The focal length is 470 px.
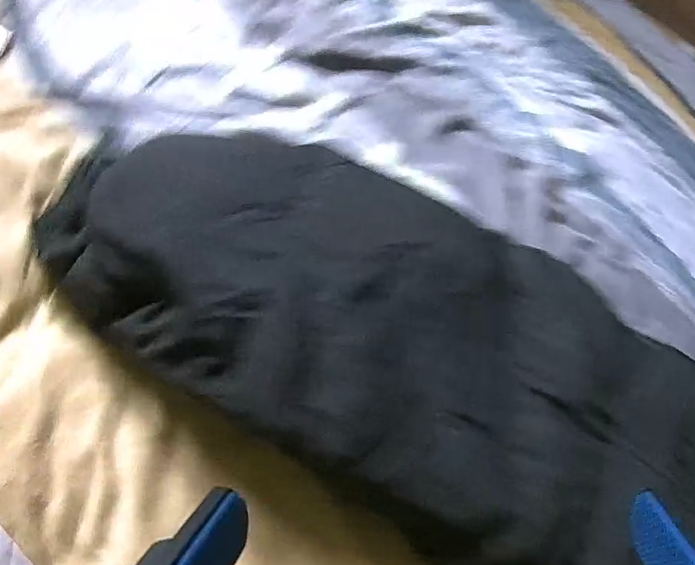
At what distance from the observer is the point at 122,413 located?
0.671ft

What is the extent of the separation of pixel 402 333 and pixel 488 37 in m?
0.63

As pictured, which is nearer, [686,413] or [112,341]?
[112,341]

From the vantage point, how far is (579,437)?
0.727 ft

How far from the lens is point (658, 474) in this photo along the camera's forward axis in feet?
0.74

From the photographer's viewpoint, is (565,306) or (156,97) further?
(156,97)

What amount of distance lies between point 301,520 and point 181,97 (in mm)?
311

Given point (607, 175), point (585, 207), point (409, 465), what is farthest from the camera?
point (607, 175)

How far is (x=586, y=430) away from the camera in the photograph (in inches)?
8.89

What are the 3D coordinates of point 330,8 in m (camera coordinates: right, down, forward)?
(-0.037, -0.337, 0.504)

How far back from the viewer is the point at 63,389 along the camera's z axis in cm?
20.1

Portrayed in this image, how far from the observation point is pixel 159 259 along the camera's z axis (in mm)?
185

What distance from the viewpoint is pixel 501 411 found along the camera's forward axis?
21.4 cm

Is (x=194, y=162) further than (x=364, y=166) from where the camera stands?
No

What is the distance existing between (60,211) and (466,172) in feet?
1.05

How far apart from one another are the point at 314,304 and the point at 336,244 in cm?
4.0

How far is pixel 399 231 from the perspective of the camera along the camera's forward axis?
0.25 meters

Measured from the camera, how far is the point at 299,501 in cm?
20.5

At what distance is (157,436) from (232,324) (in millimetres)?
77

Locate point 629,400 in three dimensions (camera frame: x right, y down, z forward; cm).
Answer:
(18.2, 7.3, 25.5)

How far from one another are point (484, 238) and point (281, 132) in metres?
0.17

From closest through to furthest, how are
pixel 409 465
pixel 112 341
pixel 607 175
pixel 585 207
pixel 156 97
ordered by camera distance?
pixel 409 465, pixel 112 341, pixel 156 97, pixel 585 207, pixel 607 175

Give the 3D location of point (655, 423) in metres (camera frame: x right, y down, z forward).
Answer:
(0.204, 0.090, 0.250)
